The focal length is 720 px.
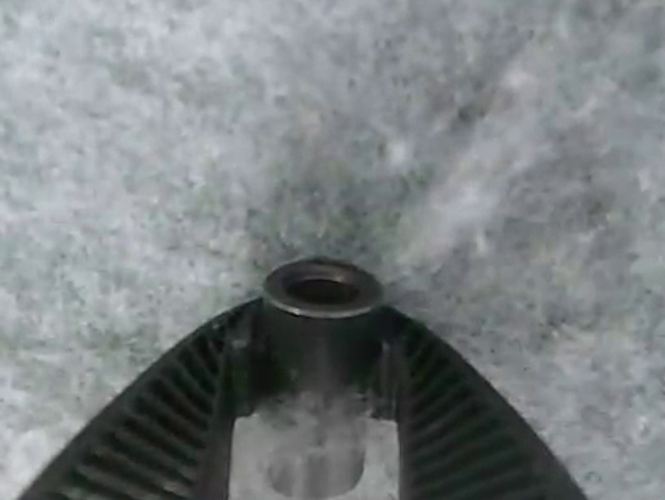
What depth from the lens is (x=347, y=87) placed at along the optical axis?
10.5 centimetres

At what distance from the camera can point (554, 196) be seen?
0.110m

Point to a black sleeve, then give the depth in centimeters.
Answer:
(322, 304), 10.5 centimeters

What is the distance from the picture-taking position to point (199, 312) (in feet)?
0.404

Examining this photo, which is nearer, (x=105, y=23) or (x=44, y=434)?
(x=105, y=23)

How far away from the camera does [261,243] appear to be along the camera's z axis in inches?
4.61

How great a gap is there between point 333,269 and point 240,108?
29 mm

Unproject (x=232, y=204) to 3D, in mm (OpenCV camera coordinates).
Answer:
(-16, -7, 115)

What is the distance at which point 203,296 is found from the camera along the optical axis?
0.400 ft

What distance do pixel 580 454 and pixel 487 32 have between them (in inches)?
3.01

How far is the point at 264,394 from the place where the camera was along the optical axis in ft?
0.376

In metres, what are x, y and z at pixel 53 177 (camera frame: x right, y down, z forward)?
(-0.043, -0.011, 0.115)

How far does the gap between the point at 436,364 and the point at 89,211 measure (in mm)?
59

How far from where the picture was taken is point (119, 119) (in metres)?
0.110

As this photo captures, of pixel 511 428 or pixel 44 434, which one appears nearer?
pixel 511 428

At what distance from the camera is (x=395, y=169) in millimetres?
110

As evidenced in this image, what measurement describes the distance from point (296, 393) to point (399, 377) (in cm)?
1.6

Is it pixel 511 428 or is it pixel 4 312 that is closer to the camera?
pixel 511 428
